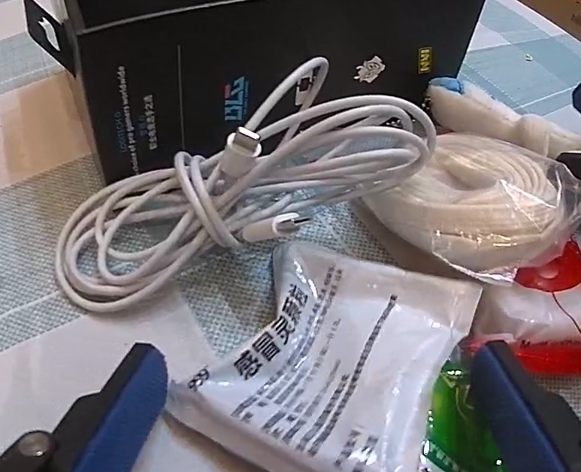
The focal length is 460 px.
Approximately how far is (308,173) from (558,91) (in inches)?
9.59

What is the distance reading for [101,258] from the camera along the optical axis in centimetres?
14.0

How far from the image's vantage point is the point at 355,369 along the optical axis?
116 millimetres

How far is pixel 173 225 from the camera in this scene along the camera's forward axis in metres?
0.164

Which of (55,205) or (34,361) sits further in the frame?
(55,205)

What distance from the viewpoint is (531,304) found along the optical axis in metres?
0.132

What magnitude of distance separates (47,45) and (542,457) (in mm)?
188

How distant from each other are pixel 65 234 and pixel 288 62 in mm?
98

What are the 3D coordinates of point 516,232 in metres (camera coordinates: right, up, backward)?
(0.067, 0.001, -0.125)

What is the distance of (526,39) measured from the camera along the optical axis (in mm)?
321

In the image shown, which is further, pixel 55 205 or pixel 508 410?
pixel 55 205

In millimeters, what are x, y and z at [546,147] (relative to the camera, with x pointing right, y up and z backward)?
(112, 39, -178)

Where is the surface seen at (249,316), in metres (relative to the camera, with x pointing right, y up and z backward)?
(-0.013, -0.026, -0.146)

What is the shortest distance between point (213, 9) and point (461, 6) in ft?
0.386

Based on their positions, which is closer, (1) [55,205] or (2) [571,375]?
(2) [571,375]

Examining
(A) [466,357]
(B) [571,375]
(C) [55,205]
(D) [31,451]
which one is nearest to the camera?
(D) [31,451]

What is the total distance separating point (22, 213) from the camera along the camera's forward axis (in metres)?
0.160

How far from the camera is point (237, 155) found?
121mm

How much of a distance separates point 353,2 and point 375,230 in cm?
8.5

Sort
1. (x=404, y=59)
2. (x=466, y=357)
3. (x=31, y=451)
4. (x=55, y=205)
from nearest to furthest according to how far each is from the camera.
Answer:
(x=31, y=451)
(x=466, y=357)
(x=55, y=205)
(x=404, y=59)

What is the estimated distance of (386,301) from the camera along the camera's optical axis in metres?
0.129

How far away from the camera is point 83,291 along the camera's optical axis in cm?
14.0

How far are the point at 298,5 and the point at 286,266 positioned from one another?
3.34 inches
